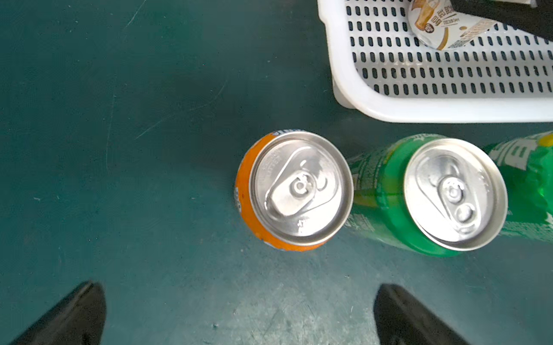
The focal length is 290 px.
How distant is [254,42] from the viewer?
271mm

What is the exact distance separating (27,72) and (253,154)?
24.7cm

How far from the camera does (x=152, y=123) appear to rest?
0.251 metres

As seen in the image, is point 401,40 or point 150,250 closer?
point 150,250

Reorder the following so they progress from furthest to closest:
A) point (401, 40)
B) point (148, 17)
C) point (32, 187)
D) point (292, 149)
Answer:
point (401, 40), point (148, 17), point (32, 187), point (292, 149)

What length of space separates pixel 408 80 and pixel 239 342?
0.266 meters

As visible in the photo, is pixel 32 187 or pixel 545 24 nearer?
pixel 545 24

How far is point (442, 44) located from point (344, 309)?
23.8 cm

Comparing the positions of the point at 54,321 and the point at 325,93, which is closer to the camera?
the point at 54,321

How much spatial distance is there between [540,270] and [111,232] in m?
0.373

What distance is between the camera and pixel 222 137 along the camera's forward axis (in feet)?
0.852

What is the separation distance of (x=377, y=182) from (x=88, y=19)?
0.289 m

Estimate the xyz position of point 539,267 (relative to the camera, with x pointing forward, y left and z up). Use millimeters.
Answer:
(292, -225, -74)

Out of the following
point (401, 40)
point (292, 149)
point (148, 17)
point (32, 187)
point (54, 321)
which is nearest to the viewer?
point (54, 321)

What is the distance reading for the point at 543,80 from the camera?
1.001 feet

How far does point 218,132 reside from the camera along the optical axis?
0.260m

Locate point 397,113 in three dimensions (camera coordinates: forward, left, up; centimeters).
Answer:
(17.4, -6.8, 3.3)

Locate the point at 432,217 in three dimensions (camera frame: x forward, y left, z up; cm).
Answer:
(16.2, -7.8, -2.0)

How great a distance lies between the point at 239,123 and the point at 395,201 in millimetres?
148

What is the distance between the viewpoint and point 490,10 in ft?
0.675

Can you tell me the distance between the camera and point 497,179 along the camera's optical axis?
0.556ft

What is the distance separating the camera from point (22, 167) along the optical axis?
0.758 ft

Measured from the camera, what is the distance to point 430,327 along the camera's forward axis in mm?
82
